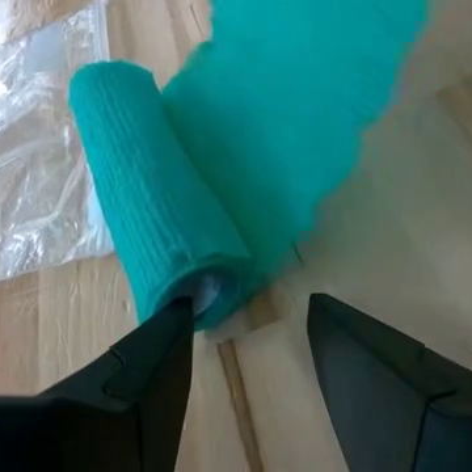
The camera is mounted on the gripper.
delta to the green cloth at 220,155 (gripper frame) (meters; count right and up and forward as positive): (-0.006, 0.032, 0.052)
